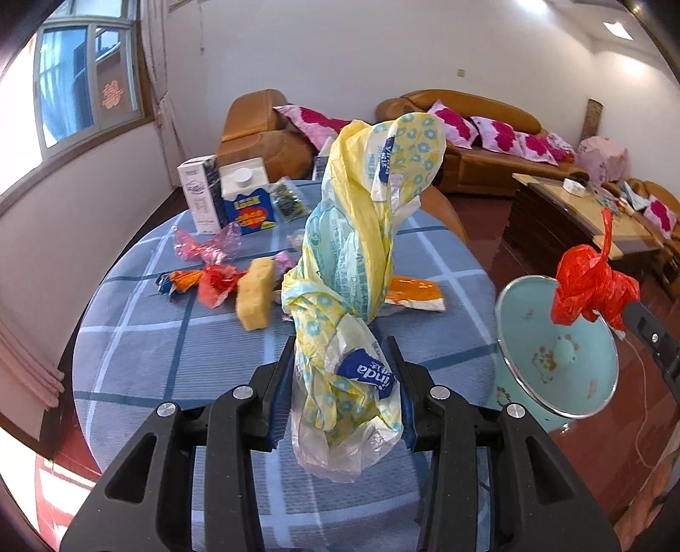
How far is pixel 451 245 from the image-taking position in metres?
0.345

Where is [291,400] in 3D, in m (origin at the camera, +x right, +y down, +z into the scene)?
(-0.018, 0.043, 0.086)

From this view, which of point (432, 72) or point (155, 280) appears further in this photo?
point (432, 72)

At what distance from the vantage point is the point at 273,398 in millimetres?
72

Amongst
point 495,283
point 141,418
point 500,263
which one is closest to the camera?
point 141,418

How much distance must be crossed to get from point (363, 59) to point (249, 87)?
43.40 inches

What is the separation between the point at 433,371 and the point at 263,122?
4.455ft

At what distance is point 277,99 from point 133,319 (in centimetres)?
158.3

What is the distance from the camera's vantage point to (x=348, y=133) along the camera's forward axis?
9.3cm

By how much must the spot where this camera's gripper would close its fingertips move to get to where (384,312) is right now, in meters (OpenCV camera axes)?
(0.046, -0.001, 0.135)

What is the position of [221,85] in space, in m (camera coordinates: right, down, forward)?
(-1.118, -1.825, 1.777)

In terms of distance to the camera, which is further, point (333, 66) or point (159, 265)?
point (333, 66)

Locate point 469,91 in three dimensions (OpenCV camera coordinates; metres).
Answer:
(1.410, -2.044, 2.055)

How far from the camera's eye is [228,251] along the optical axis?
34.7cm

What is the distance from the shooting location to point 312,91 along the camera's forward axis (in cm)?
200.6

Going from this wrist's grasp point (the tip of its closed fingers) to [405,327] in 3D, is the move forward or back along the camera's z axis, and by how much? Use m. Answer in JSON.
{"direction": "forward", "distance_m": 0.120}

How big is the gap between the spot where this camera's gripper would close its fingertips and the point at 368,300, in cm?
4.9

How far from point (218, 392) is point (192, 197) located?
0.313 meters

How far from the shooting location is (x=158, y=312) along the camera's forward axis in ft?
0.910

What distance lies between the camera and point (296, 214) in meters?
0.427

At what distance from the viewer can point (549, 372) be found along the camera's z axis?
0.339 metres

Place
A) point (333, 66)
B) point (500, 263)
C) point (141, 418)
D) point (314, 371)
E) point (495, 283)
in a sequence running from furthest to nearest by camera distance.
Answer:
point (333, 66) → point (500, 263) → point (495, 283) → point (141, 418) → point (314, 371)

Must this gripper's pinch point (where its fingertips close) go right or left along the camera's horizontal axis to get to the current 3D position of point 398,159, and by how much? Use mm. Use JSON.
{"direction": "right", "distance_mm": 22}

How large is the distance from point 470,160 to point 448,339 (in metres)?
1.899

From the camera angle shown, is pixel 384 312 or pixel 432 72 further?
pixel 432 72

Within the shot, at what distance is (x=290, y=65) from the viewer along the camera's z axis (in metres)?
1.797

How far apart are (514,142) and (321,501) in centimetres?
272.2
